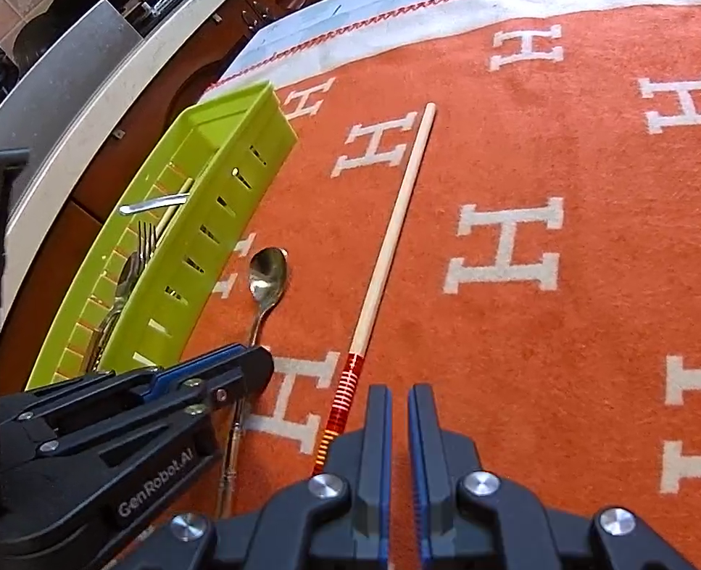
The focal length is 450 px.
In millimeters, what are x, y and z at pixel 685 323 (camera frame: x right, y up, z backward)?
(112, -13, -118)

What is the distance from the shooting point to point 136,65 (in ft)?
1.41

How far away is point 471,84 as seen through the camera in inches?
9.25

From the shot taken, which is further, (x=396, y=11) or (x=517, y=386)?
(x=396, y=11)

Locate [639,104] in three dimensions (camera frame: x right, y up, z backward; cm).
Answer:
(13.7, 8.8, -16.8)

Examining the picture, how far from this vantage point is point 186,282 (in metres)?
0.24

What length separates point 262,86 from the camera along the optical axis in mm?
273

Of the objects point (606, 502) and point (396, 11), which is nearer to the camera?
point (606, 502)

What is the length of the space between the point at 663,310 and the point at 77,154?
1.623ft

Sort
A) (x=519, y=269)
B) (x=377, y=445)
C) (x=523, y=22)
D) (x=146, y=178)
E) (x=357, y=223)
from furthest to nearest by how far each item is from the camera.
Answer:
(x=146, y=178) > (x=523, y=22) > (x=357, y=223) > (x=519, y=269) > (x=377, y=445)

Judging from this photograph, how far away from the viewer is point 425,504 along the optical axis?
7.5 centimetres

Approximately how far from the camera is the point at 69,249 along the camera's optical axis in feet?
1.33

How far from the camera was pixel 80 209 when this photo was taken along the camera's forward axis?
16.26 inches

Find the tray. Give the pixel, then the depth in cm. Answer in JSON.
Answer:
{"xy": [218, 231], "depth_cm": 25.6}

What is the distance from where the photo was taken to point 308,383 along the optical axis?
18.9cm

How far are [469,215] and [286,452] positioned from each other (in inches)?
5.08

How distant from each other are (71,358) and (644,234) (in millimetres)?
357

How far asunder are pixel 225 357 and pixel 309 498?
12.0 cm

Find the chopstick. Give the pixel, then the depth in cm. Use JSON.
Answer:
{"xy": [392, 231], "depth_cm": 20.3}
